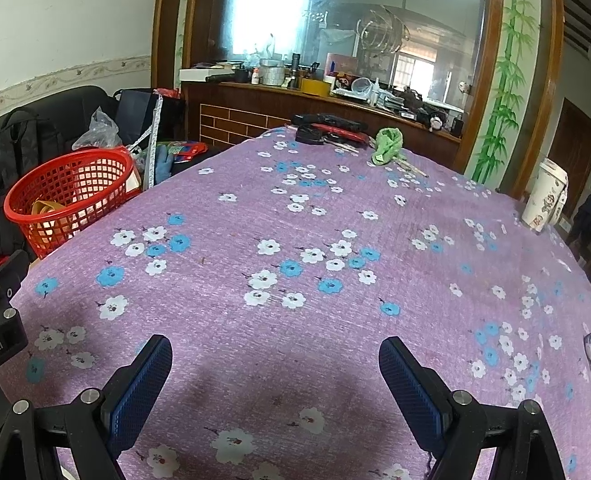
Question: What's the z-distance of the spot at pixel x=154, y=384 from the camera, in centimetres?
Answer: 8.0

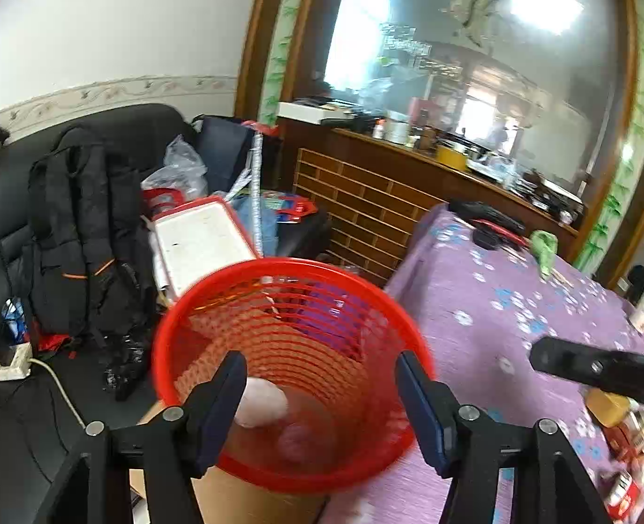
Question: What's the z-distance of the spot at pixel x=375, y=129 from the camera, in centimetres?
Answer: 91.2

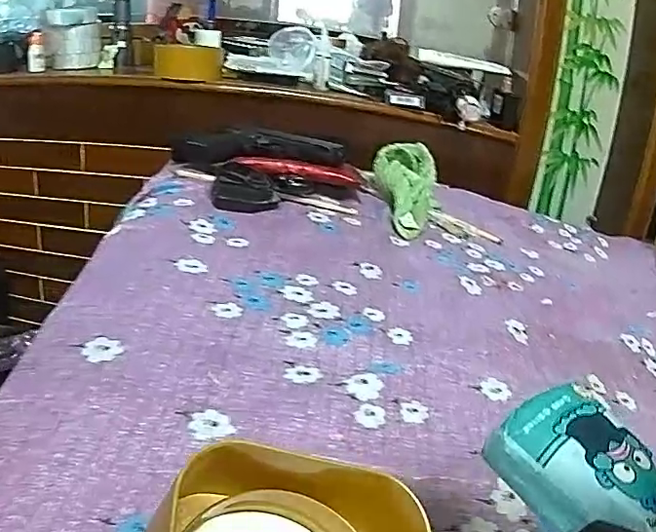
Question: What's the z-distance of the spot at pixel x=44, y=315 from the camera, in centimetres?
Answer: 104.8

